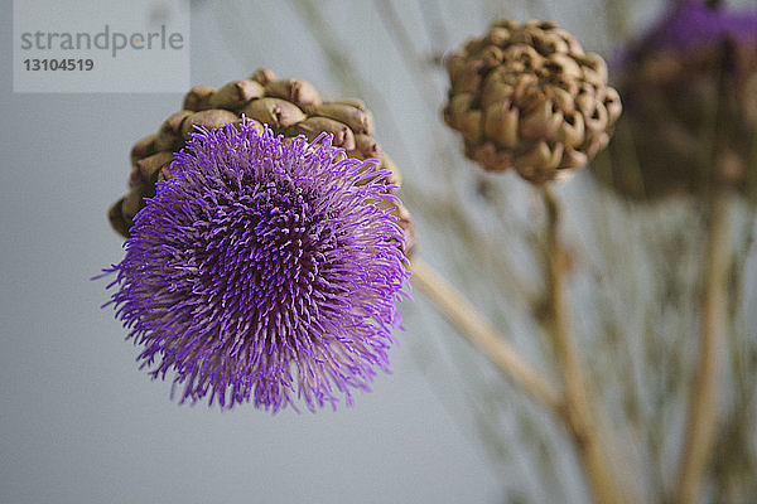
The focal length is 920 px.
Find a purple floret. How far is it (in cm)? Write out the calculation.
Location: (264, 271)
Edges: (115, 284), (405, 261)
Size in the image = sqrt((405 - 115)^2 + (284 - 261)^2) = 291 px
True size: about 7.1 cm
Distance from the camera = focal length * true size / size in the image = 920 * 7.1 / 291 = 22.4 cm
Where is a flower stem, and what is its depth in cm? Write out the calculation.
Location: (483, 334)
Edges: (411, 262), (560, 410)
Size in the image = sqrt((560 - 411)^2 + (410 - 262)^2) = 210 px
True size: about 6.2 cm
Distance from the camera = focal length * true size / size in the image = 920 * 6.2 / 210 = 27.2 cm
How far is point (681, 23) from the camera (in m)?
0.293
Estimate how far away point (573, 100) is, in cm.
23.6
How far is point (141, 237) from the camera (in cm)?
21.9
